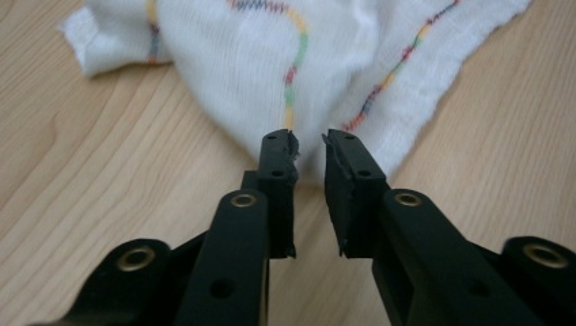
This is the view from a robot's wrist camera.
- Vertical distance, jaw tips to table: 1.0 inches
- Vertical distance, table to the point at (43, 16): 0.0 inches
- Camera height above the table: 5.2 inches
